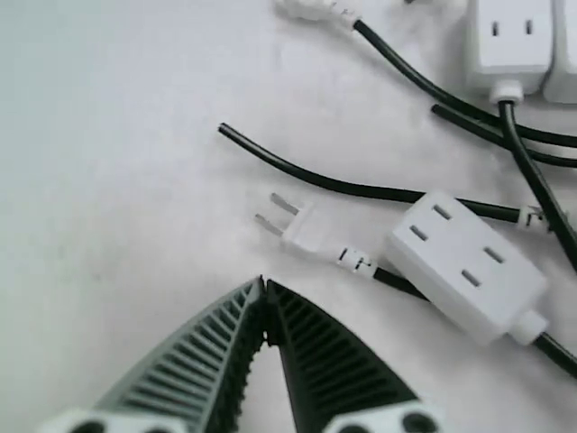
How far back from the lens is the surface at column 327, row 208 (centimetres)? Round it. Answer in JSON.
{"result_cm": 16}
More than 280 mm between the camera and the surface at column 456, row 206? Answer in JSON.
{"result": false}
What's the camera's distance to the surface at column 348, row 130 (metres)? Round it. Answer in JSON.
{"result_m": 0.16}
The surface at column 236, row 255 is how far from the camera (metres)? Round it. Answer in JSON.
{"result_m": 0.16}
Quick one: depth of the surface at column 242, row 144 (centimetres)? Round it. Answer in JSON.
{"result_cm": 16}
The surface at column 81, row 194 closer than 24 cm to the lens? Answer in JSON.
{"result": true}
